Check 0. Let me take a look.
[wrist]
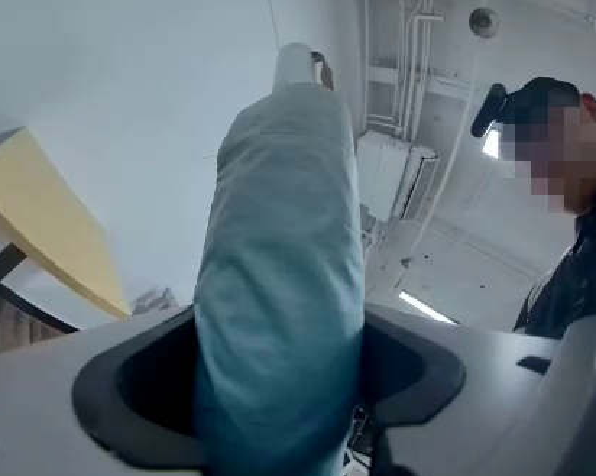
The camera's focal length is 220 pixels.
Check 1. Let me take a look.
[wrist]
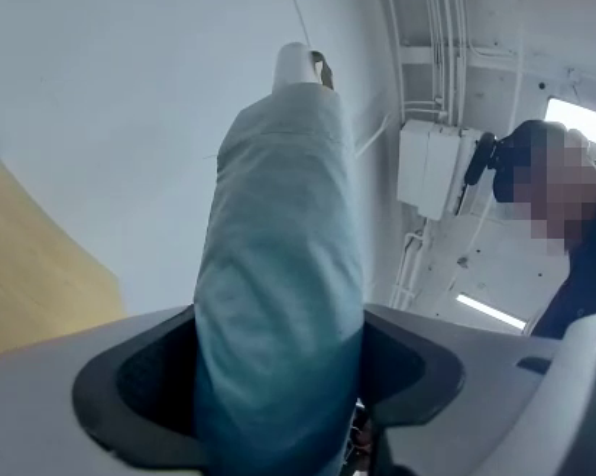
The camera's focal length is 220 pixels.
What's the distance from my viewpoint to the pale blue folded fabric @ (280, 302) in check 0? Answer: Roughly 3.4 in from the viewpoint.
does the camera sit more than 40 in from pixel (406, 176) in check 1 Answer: yes
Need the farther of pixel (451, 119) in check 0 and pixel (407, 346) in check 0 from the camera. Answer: Pixel (451, 119) in check 0 is further away.
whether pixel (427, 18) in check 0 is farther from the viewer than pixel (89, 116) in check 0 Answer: yes
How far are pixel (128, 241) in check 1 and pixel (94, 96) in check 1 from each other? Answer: I'd say 20.9 in.
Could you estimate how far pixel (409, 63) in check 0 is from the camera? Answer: About 54.2 in from the camera.
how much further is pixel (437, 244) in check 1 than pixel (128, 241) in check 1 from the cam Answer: Approximately 108.5 in.
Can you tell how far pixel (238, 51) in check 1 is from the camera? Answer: It's about 26.4 in away.
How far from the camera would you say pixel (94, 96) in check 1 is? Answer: Roughly 16.1 in from the viewpoint.
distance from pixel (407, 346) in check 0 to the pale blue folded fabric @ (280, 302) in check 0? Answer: Around 2.0 in.
